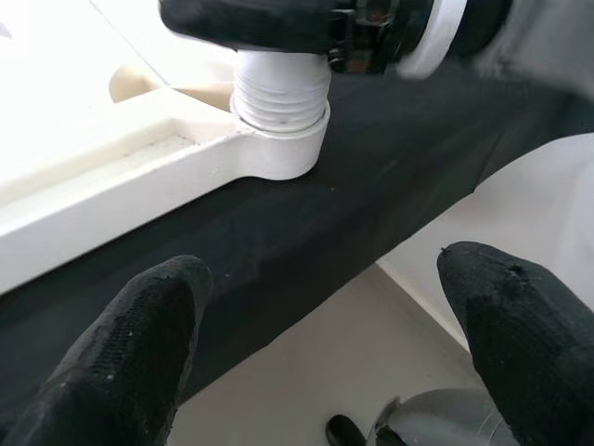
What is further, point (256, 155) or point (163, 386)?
point (256, 155)

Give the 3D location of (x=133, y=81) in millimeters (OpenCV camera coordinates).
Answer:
(-99, -83, 224)

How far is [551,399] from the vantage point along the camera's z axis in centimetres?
6.2

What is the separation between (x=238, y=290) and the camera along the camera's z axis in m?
0.197

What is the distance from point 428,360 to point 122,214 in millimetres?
841

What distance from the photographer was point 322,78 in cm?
18.1

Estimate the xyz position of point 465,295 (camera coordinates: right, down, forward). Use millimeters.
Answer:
(37, 17, 86)

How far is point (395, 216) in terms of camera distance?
0.264 m

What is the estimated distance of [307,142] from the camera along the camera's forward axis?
0.210 meters

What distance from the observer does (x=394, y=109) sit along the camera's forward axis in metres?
0.281

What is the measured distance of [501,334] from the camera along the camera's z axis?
7.3 centimetres

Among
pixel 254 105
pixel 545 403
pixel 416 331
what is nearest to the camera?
pixel 545 403

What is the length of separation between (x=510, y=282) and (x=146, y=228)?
172 mm

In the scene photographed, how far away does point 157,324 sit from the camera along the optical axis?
7.2cm

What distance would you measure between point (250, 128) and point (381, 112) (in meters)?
0.116

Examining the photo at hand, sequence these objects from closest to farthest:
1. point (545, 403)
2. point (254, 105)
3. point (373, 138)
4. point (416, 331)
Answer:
point (545, 403) < point (254, 105) < point (373, 138) < point (416, 331)

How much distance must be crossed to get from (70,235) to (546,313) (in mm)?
182

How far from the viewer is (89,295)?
0.174 meters

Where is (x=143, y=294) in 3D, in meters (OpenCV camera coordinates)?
(-0.031, 0.014, 0.075)

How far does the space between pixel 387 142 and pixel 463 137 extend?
6.5cm

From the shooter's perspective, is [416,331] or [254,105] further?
[416,331]

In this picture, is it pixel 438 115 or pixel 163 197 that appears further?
pixel 438 115

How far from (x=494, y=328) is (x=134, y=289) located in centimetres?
7.2
